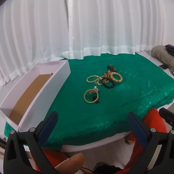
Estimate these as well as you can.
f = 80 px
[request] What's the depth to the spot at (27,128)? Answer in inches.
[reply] It's 8.3 inches away.
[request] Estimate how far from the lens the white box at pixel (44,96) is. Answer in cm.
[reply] Depth: 32.7 centimeters.
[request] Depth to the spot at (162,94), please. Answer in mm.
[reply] Around 320 millimeters.
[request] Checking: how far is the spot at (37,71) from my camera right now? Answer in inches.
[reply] Roughly 23.8 inches.
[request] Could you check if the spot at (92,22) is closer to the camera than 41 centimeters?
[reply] nope
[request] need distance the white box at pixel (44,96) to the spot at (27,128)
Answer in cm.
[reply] Roughly 16.0 centimeters in a straight line.
